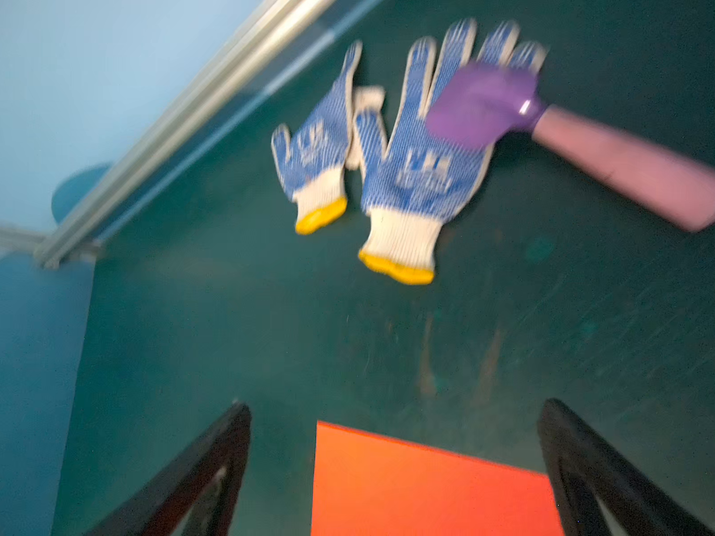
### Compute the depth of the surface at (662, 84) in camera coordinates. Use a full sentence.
From the lens, the surface at (662, 84) is about 159 millimetres away.

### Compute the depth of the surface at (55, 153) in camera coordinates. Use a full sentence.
From the lens, the surface at (55, 153) is about 524 millimetres away.

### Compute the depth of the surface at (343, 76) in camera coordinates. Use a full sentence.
From the lens, the surface at (343, 76) is about 309 millimetres away.

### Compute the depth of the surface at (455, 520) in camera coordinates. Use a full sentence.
From the lens, the surface at (455, 520) is about 204 millimetres away.

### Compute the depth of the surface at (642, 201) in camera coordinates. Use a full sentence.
From the lens, the surface at (642, 201) is about 160 millimetres away.

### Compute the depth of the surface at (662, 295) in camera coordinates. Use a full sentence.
From the lens, the surface at (662, 295) is about 151 millimetres away.

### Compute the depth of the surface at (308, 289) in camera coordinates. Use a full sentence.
From the lens, the surface at (308, 289) is about 324 millimetres away.

